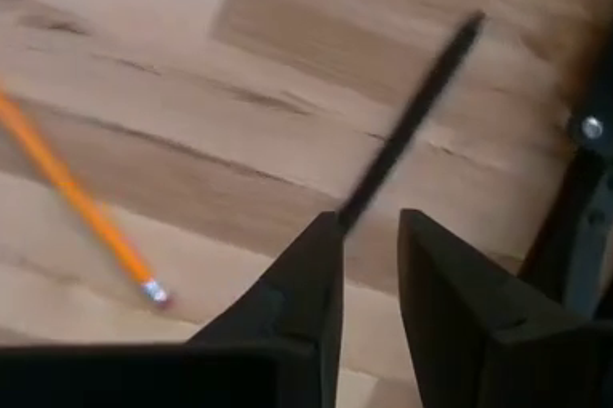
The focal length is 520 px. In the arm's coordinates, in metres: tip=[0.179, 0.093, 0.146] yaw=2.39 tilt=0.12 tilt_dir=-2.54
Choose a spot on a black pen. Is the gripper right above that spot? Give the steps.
Black pen: pixel (412, 116)
Spot straight below the gripper: (332, 100)
Offset right in the picture ≈ 0.041 m
Offset up in the picture ≈ -0.009 m
Picture right, in the arm's axes = (cos(yaw), sin(yaw)) = (cos(2.39), sin(2.39)) = (-0.731, 0.683)
Picture up, in the arm's axes = (-sin(yaw), cos(yaw)) = (-0.683, -0.731)
Move = offset right × picture right + offset up × picture up = 0.041 × (-0.731, 0.683) + (-0.009) × (-0.683, -0.731) = (-0.024, 0.035) m
Goal = tip + move = (0.179, 0.093) + (-0.024, 0.035) = (0.155, 0.128) m
Distance to move = √((-0.024)² + 0.035²) = 0.042 m
Lined up (within 0.02 m)? 0.042 ≥ 0.02, so no
